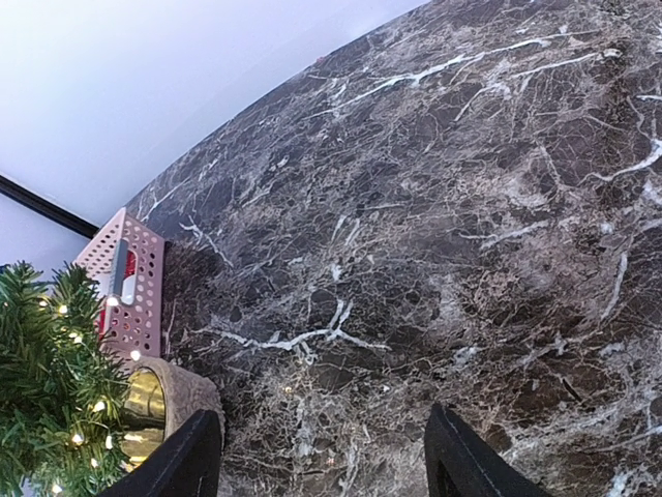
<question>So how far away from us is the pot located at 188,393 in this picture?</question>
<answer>25.4 cm.</answer>
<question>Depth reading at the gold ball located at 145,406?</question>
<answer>26.1 cm.</answer>
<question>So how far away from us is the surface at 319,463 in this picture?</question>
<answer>21.6 cm.</answer>
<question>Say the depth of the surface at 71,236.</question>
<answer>77.2 cm.</answer>
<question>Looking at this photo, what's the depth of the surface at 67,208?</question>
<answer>74.2 cm.</answer>
